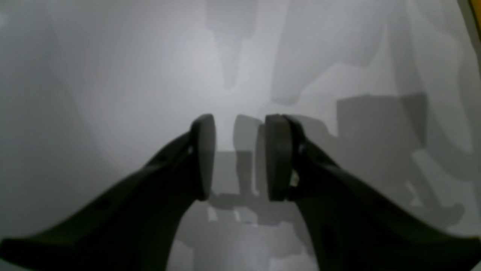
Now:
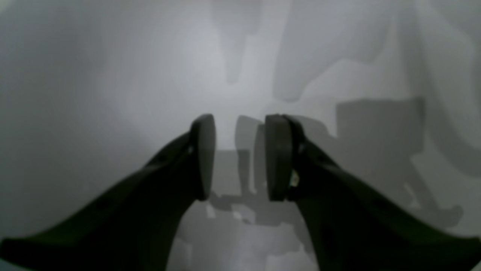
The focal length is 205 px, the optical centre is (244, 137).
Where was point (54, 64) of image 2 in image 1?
[39, 99]
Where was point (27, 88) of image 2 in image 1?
[16, 122]
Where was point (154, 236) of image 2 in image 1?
on the gripper
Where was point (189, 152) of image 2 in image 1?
on the gripper
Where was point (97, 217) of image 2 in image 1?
on the gripper
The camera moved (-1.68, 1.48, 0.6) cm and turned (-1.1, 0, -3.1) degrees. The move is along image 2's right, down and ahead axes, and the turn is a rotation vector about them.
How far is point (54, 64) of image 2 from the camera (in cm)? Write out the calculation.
Match in image 1: (39, 99)
Lens distortion: small
Without the rotation = (39, 99) rotated by (1.1, 0, 3.1) degrees = (41, 84)
Disparity in y = 84 - 64 = 20 px
Pixels from centre = 84 - 137 = -53 px
Depth = (focal length * move down - pixels from centre * move ahead) / disparity = (205 * 1.48 - (-53) * 0.6) / 20 = (303.4 - (-31.8)) / 20 = 335.2 / 20 = 16.8 cm
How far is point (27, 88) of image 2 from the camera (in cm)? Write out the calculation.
Match in image 1: (16, 122)
Lens distortion: too large to triangulate
Depth: about 18.2 cm
